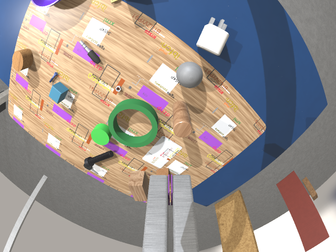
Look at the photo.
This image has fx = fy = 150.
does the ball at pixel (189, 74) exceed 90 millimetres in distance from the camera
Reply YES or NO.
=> YES.
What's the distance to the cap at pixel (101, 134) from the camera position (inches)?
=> 11.5 inches.
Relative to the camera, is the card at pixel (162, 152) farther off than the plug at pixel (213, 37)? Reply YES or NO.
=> YES.
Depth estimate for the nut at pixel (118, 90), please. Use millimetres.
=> I'd estimate 263 millimetres.
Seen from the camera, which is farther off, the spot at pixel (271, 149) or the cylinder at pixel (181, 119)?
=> The spot at pixel (271, 149) lies farther out.
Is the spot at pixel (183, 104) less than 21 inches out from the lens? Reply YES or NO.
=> YES.
